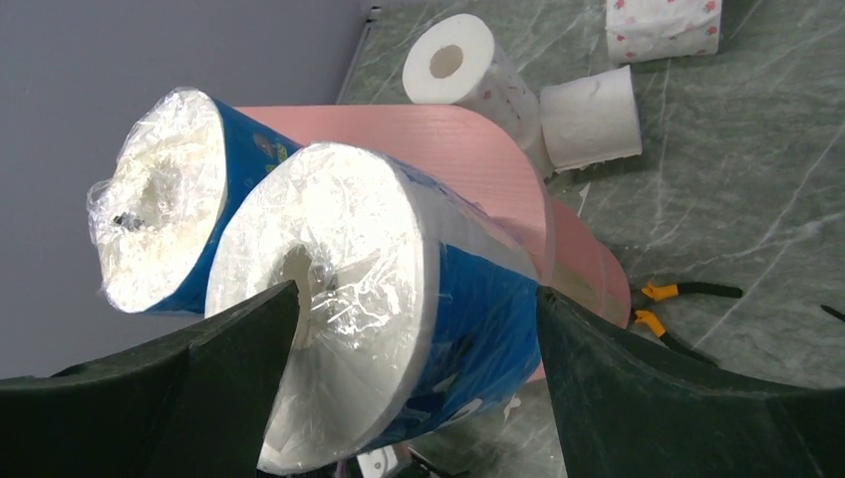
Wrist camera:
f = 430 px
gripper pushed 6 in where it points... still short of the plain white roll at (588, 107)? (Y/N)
Y
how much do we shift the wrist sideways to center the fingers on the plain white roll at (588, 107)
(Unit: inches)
right by 7.2
